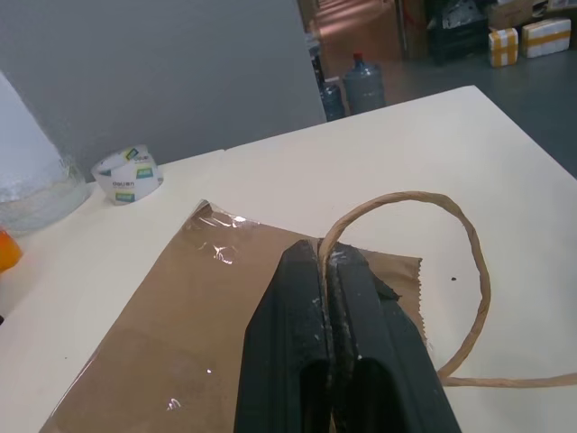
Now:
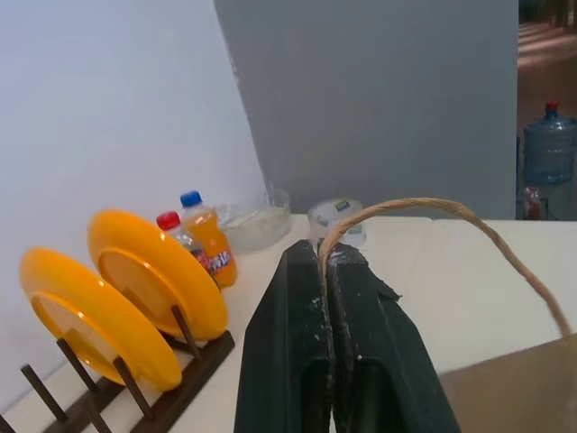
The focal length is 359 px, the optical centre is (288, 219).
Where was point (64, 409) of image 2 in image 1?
out of view
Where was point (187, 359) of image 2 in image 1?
out of view
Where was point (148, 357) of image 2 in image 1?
out of view
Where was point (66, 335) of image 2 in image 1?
out of view
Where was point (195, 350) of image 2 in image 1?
out of view
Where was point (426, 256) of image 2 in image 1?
[214, 180]
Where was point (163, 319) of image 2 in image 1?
out of view
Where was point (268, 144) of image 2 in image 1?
[51, 112]
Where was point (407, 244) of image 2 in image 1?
[199, 176]
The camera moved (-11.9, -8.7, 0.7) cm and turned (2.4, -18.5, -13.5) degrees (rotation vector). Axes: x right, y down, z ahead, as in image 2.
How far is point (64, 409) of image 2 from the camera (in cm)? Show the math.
Match in image 1: out of view, so can't triangulate
Estimated depth ≈ 38.7 cm
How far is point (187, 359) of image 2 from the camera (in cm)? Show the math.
Match in image 1: out of view, so can't triangulate
Estimated depth ≈ 40.6 cm
